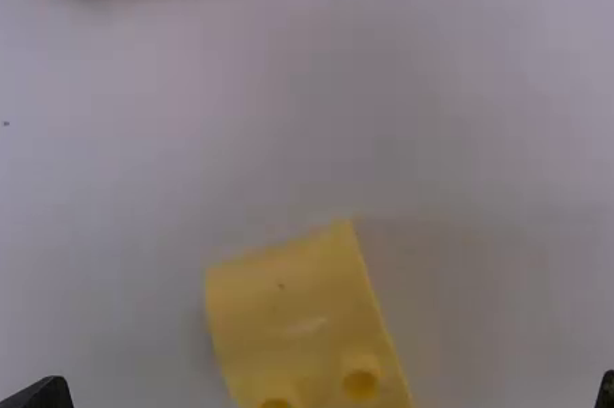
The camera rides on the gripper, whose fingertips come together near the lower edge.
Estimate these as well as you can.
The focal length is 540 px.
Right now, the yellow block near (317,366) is 0.3 in from the gripper tips.
